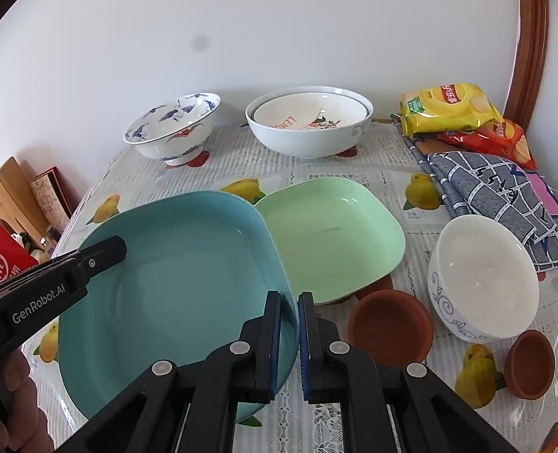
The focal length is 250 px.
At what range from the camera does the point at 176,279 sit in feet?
0.488

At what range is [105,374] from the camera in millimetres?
103

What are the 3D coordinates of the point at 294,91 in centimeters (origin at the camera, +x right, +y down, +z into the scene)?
(2.7, -25.5, 42.0)

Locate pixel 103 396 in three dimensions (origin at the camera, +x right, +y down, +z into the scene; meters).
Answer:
(-0.104, 0.096, 0.092)

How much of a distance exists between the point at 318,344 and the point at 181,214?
0.128m

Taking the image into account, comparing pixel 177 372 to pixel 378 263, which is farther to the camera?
pixel 378 263

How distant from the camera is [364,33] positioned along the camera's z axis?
13.50 inches

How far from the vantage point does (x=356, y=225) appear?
0.896ft

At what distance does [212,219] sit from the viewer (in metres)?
0.167

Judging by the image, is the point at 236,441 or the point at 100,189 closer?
the point at 236,441

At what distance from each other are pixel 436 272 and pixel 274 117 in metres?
0.360

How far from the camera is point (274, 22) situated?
1.123 feet

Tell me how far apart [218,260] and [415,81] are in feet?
1.688

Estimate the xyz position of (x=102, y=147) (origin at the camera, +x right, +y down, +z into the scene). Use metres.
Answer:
(-0.468, -0.213, 0.516)

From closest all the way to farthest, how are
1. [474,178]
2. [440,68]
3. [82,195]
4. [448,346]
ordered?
[448,346] < [474,178] < [440,68] < [82,195]

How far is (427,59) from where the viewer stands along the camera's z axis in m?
0.355

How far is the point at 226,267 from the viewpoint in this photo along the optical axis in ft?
0.498

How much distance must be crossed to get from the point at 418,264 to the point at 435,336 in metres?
0.080

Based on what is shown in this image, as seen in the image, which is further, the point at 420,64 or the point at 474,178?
the point at 420,64

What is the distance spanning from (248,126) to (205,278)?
396 millimetres

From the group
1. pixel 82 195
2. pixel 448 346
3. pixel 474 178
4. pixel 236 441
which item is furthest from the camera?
pixel 82 195

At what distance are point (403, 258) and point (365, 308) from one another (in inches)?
3.45

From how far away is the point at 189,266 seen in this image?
15.3cm
